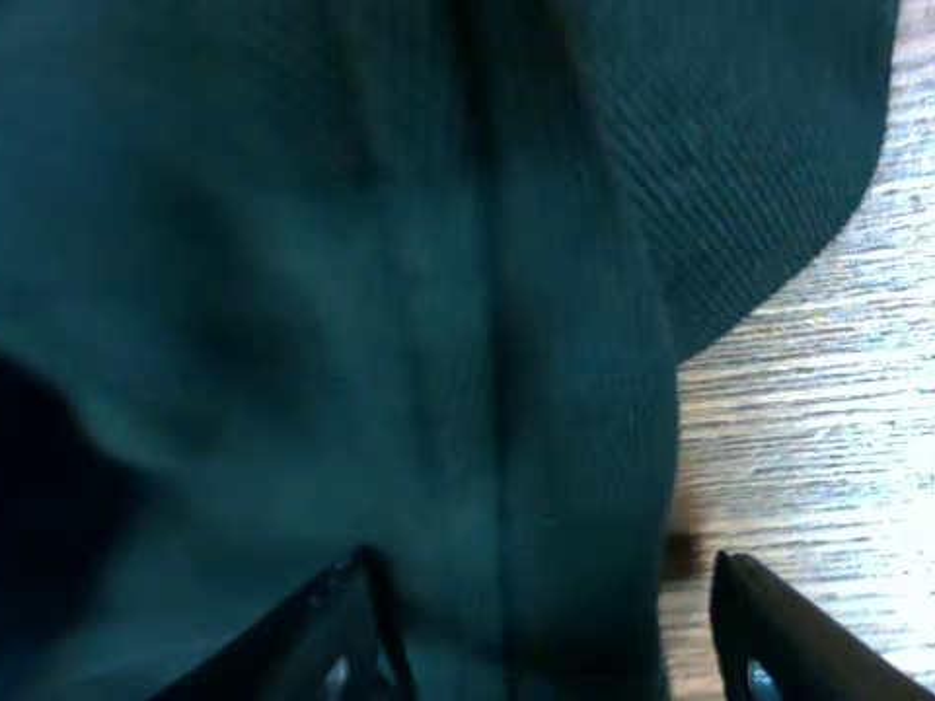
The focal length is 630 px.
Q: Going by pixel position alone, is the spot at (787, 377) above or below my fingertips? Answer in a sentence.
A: The spot at (787, 377) appears above the fingertips in the image.
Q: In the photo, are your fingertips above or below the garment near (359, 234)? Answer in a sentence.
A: The fingertips appear below the garment near (359, 234) in the photo.
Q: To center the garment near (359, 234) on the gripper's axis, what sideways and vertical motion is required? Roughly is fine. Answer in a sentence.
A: To line the gripper up with the garment near (359, 234) in its own frame, it should move 3 centimeters left and 5 centimeters up.
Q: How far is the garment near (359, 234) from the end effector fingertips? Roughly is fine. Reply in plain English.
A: Straight-line range from the fingertips to the garment near (359, 234): 6 centimeters.
